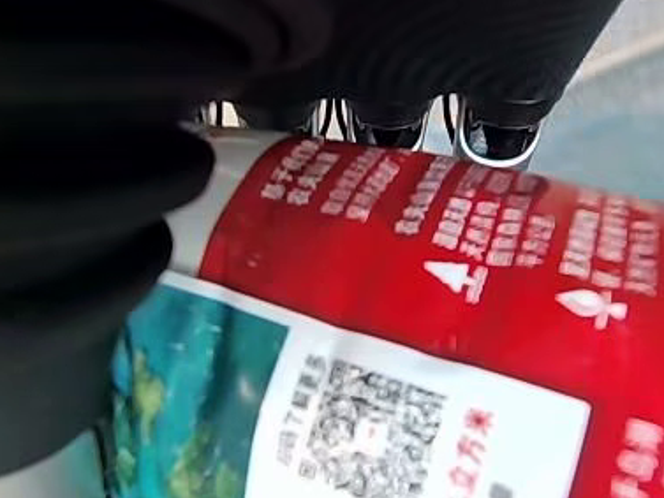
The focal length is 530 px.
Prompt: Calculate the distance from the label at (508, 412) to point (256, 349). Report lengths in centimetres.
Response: That's roughly 3.4 centimetres.

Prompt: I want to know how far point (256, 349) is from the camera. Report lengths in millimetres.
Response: 72 millimetres or so.

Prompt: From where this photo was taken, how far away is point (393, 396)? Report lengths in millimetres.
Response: About 66 millimetres.

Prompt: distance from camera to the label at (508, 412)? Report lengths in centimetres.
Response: It's 6.3 centimetres away.

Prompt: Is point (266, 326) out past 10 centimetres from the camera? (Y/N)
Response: N.

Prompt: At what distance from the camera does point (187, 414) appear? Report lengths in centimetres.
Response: Roughly 7.4 centimetres from the viewpoint.

